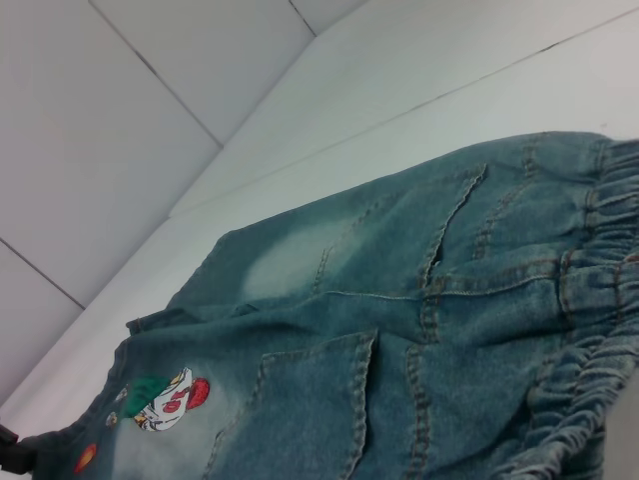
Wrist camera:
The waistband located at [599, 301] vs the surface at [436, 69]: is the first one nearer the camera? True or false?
True.
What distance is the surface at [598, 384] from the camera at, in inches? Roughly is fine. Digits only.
9
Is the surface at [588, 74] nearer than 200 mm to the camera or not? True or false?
False.
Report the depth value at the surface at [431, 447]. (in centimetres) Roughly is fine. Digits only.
28
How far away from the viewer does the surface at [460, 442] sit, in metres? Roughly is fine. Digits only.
0.27
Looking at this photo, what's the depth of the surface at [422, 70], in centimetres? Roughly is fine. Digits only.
70
